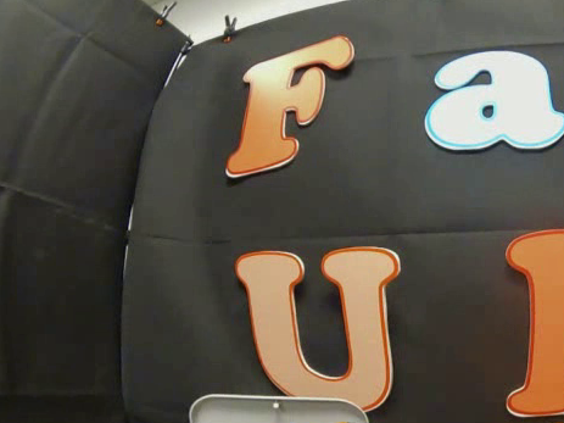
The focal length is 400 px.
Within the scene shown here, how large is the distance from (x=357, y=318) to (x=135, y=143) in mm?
753

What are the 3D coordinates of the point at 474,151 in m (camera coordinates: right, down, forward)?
(0.313, -0.120, 0.586)

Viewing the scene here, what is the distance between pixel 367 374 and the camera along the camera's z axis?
57.1cm

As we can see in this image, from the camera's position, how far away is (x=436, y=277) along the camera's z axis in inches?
21.59

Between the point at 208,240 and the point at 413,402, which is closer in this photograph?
the point at 413,402

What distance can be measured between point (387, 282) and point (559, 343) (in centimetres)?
28.8

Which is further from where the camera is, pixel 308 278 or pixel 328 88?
pixel 328 88

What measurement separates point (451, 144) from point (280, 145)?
0.349 metres

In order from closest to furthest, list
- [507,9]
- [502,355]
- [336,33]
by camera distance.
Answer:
[502,355] < [507,9] < [336,33]

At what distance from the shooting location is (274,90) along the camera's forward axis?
883 mm

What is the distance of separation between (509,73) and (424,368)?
61.7 cm

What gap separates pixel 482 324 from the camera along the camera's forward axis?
490 mm

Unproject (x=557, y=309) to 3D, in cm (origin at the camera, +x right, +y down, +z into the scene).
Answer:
(37.6, 15.7, 42.7)

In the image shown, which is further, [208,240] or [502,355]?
[208,240]

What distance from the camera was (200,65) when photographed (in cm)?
109.3

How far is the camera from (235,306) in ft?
2.470

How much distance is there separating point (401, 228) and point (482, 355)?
0.264 meters

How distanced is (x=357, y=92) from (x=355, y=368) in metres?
0.593

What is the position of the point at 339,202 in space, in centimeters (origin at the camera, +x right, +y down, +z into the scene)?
(10.1, -1.7, 68.4)

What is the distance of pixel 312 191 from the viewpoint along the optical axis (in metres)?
0.723

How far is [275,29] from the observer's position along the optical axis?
100.8cm

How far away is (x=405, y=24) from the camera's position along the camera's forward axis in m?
0.772

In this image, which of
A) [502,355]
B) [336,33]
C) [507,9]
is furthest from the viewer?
[336,33]
